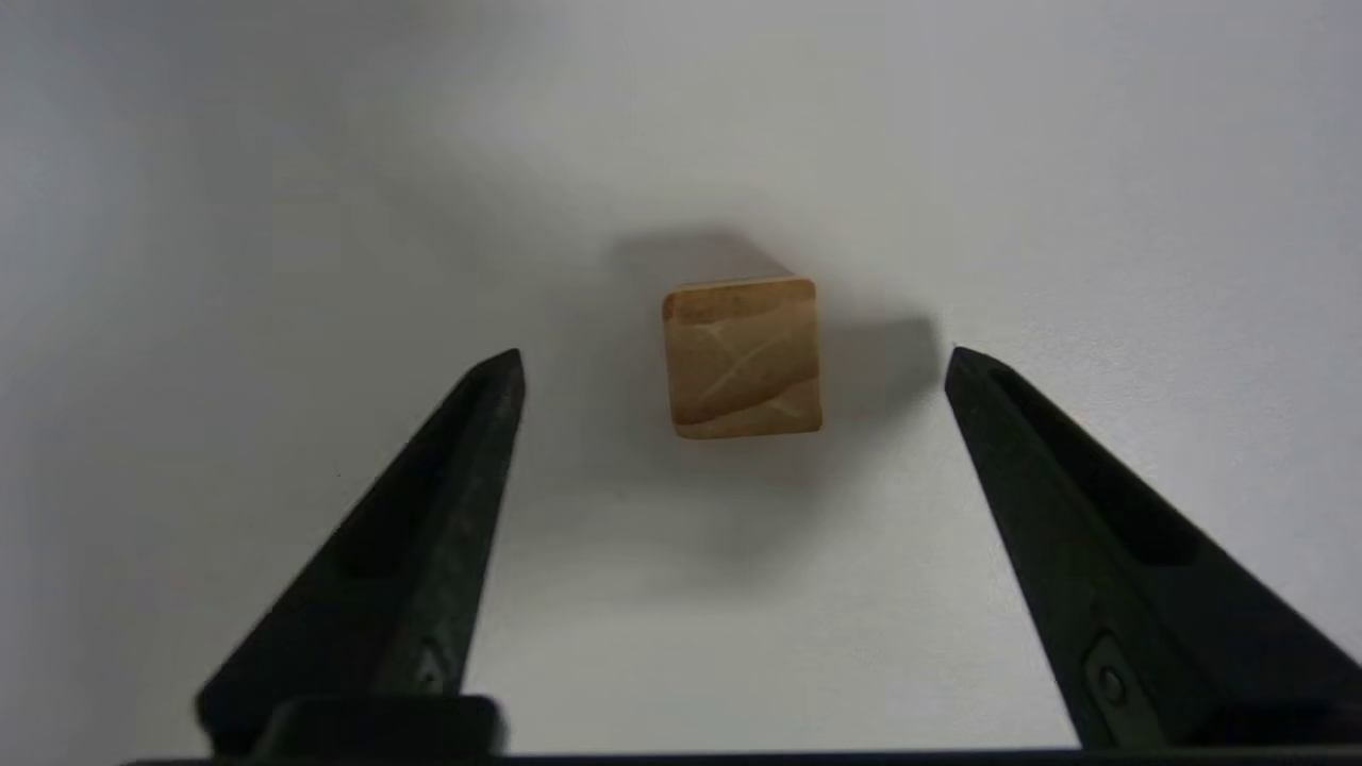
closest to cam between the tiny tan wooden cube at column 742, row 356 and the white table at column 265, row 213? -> tiny tan wooden cube
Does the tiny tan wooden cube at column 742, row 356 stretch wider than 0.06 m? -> No.
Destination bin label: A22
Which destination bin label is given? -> A22
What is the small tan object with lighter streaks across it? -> A small block
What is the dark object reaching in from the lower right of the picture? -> It is one of the gripper's fingers.
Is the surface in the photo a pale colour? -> Yes, the surface is pale.
